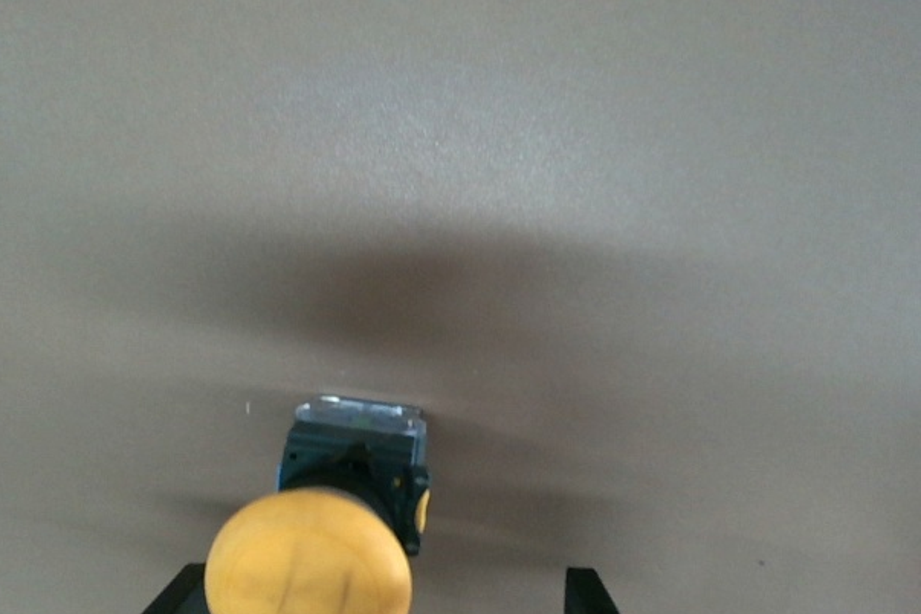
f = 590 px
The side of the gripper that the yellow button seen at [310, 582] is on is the left.
